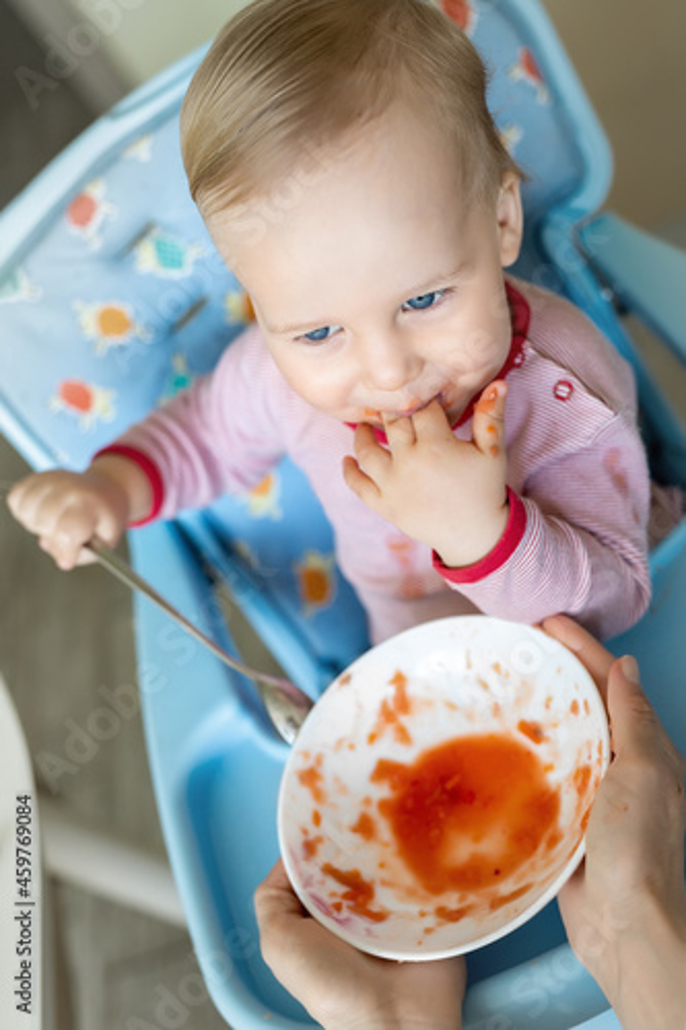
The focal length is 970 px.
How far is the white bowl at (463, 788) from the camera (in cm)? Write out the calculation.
Endpoints: (444, 619), (444, 959)
Physical size: about 21.9 cm
Apparent size = 959 - 619 = 340 px
Distance = focal length * physical size / apparent size = 970 * 21.9 / 340 = 62.5 cm
